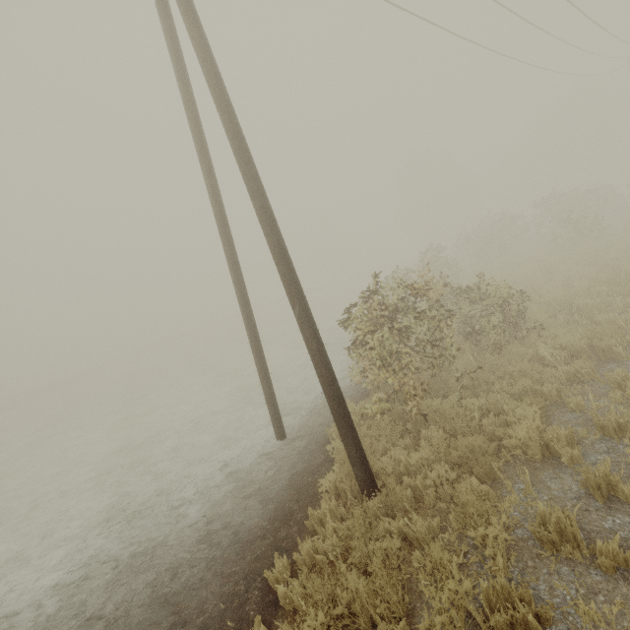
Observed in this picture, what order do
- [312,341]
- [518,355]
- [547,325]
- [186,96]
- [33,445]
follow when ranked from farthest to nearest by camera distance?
[33,445], [547,325], [518,355], [186,96], [312,341]

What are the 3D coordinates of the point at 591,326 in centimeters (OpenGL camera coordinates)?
(716, -29, -816)

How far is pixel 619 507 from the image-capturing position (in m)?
3.58

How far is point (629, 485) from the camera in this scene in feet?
12.4

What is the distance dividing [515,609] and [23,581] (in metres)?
8.99

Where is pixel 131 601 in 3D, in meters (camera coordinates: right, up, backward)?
(-2.87, -4.48, -4.92)

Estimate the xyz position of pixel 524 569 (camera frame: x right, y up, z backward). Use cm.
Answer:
(219, -267, -330)

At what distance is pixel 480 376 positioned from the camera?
24.0 ft

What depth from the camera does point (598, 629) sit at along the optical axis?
105 inches

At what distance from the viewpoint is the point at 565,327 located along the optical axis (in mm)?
8414

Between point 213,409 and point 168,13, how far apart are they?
12421mm

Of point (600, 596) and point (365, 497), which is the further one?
point (365, 497)

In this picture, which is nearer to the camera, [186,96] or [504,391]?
[186,96]

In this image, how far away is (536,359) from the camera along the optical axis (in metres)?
7.61

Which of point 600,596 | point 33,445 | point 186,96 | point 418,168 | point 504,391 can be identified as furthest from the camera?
point 418,168

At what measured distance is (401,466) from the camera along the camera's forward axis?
5.35 metres

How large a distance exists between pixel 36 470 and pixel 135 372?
27.3 meters

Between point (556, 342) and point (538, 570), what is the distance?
5.94 m

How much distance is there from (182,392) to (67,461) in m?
6.39

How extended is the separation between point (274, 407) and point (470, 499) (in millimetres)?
5054

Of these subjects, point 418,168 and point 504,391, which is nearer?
point 504,391
